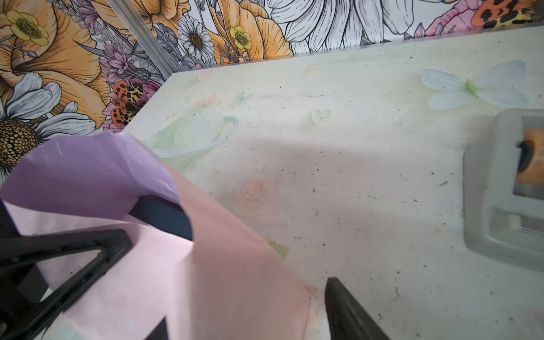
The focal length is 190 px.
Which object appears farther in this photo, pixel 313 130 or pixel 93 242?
pixel 313 130

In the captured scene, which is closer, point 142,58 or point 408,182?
point 408,182

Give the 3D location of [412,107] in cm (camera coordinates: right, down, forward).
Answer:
(20.2, -9.4, 26.3)

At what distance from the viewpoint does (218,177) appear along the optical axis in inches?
12.92

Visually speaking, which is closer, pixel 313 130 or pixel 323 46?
pixel 313 130

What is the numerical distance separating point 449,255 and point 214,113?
44.5cm

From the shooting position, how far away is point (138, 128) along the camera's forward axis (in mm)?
543

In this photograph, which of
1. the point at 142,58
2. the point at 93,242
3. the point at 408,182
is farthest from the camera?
the point at 142,58

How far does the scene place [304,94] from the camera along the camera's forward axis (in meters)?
0.359

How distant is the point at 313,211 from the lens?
0.238 m

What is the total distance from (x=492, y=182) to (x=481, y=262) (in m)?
0.064

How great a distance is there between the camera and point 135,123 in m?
0.571

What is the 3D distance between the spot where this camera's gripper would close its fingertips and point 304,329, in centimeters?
12.5

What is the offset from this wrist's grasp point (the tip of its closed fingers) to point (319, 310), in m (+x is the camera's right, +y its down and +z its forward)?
(0.052, 0.068, 0.091)

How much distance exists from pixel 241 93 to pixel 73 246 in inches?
15.89

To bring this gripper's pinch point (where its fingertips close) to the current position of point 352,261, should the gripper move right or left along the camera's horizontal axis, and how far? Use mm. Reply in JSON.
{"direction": "right", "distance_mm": 89}

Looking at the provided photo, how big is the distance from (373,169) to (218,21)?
524mm

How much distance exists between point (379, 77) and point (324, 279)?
1.005ft

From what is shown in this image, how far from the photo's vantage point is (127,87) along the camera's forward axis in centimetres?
62.5

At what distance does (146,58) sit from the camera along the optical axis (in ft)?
2.155

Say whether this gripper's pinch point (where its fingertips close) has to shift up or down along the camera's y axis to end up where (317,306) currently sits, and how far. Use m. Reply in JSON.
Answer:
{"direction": "down", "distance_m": 0.066}

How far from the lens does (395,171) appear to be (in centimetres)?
22.6

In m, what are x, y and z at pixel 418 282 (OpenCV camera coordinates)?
(0.136, 0.086, 0.170)

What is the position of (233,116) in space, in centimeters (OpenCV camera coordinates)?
(-7.2, -12.7, 40.7)

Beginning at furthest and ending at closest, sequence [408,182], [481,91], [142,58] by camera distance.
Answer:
[142,58], [481,91], [408,182]

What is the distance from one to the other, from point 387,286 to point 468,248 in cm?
7.7

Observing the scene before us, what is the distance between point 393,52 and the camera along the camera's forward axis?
33.1cm
